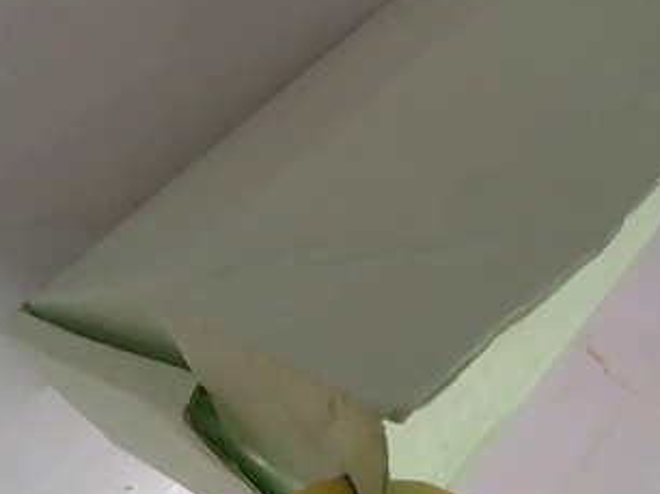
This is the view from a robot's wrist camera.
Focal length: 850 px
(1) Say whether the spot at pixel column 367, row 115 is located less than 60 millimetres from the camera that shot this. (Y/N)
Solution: N
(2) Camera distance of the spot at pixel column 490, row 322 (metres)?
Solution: 0.087 metres
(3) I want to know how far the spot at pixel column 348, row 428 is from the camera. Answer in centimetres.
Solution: 9.1 centimetres
